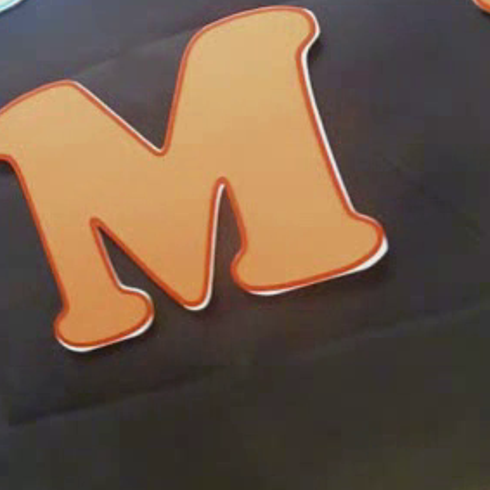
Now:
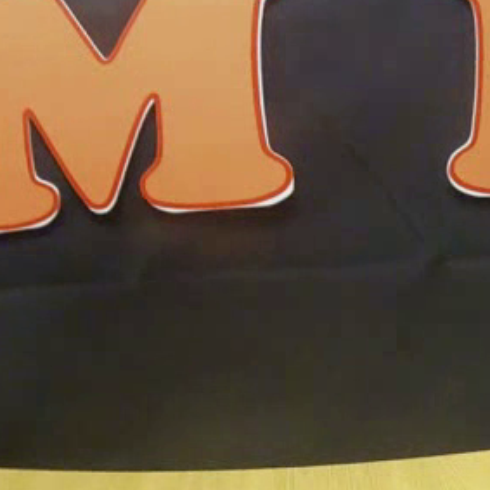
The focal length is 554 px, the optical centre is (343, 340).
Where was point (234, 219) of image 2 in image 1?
[335, 287]
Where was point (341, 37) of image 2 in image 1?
[391, 82]
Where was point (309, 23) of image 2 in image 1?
[354, 74]
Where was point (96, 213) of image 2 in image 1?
[193, 310]
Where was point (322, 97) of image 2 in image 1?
[391, 147]
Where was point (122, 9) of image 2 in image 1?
[160, 94]
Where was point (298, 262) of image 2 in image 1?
[409, 314]
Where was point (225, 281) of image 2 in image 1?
[342, 347]
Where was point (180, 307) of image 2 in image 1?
[302, 381]
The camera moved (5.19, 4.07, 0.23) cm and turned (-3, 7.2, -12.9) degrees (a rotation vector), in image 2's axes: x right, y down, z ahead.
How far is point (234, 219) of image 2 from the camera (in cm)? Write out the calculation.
Match in image 1: (335, 287)
Lens distortion: too large to triangulate
Estimated depth ≈ 53.4 cm
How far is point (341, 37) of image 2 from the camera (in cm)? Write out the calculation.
Match in image 1: (391, 82)
Lens distortion: too large to triangulate
Estimated depth ≈ 45.7 cm
